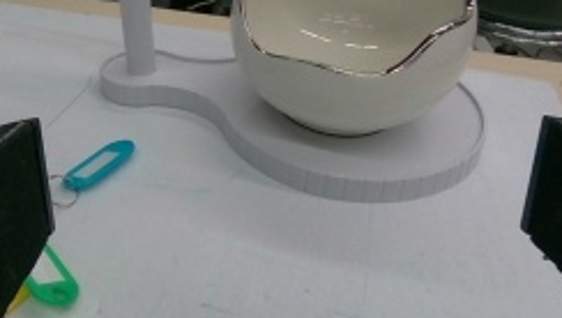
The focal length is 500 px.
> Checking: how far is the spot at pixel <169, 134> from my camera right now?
30.4 centimetres
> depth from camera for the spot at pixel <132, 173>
27.3 centimetres
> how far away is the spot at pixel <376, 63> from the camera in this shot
31.1 centimetres
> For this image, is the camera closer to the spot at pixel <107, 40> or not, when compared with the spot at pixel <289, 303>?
no
